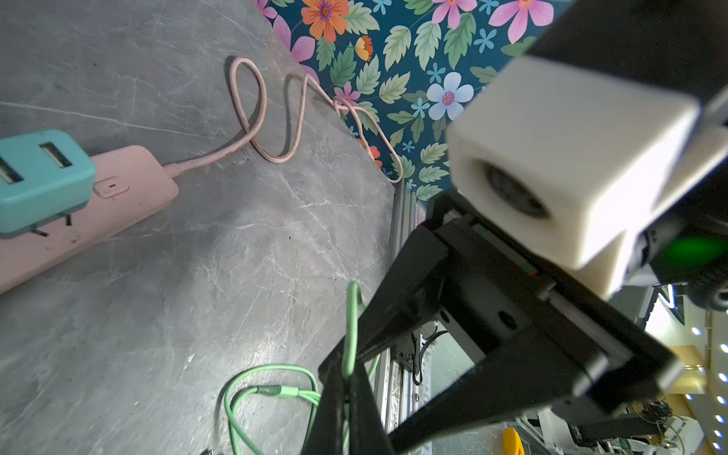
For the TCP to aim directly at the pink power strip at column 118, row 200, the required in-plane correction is 15.8 centimetres left and 2.7 centimetres up.
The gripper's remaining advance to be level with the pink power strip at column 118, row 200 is 9.9 centimetres.
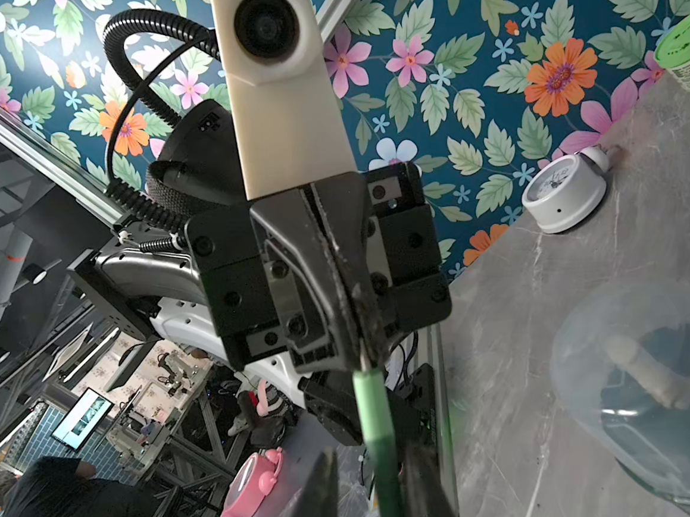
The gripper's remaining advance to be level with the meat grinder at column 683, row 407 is 6.3 centimetres.
